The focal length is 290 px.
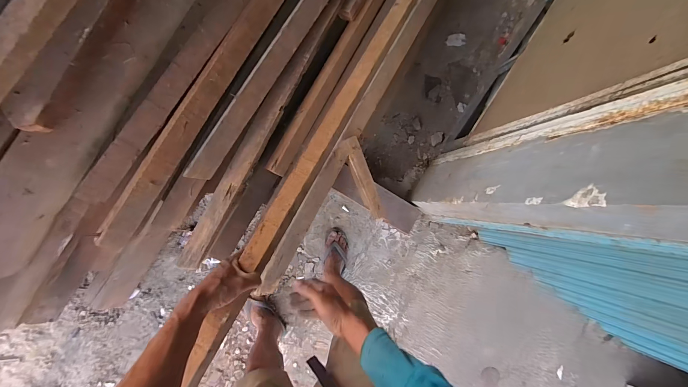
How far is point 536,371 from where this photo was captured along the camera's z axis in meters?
1.384

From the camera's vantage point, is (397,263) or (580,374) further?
(580,374)

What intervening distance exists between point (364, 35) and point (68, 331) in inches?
59.38

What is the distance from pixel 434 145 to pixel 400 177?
22.3 centimetres

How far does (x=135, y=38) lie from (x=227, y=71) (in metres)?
0.201

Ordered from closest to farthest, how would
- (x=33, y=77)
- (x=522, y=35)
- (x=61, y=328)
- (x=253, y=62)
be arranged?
(x=33, y=77)
(x=253, y=62)
(x=61, y=328)
(x=522, y=35)

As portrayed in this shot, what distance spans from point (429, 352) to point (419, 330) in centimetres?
10.9

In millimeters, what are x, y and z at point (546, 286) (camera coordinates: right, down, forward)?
(926, 425, 1322)

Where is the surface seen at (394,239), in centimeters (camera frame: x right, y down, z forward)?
(22.1, 20.4, 127.0)

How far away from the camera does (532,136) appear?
2.476ft

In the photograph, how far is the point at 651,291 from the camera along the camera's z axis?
94.0cm

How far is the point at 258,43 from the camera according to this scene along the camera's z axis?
78.9cm

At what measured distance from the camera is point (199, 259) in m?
0.780

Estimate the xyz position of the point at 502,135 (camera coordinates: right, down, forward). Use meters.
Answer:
(0.488, -0.180, 0.889)

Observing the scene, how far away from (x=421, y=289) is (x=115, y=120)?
124.2 cm

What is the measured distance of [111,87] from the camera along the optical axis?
663mm

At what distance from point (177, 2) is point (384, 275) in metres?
1.163

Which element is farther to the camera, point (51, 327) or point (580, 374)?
point (580, 374)

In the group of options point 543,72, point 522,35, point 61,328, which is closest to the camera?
point 543,72

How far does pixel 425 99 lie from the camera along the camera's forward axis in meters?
1.337

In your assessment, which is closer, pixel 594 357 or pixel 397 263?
pixel 397 263

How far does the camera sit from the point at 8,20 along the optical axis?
505mm

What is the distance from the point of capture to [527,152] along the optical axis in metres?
0.714
